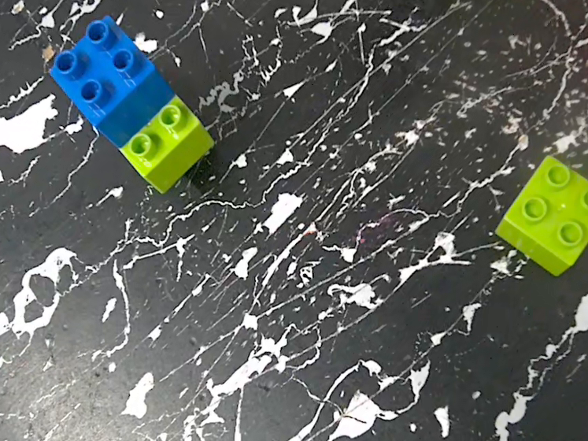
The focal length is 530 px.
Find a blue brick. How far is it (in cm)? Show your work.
Location: (105, 75)
Edge pixels: (80, 109), (142, 53)
Size in pixels = √((142 − 80)² + (109 − 53)²) = 84 px
True size ≈ 3.0 cm
Depth = focal length × true size / size in pixels = 530 × 3.0 / 84 = 18.9 cm
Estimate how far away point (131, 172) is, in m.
0.26
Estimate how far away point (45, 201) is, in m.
0.26
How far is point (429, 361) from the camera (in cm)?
22.3
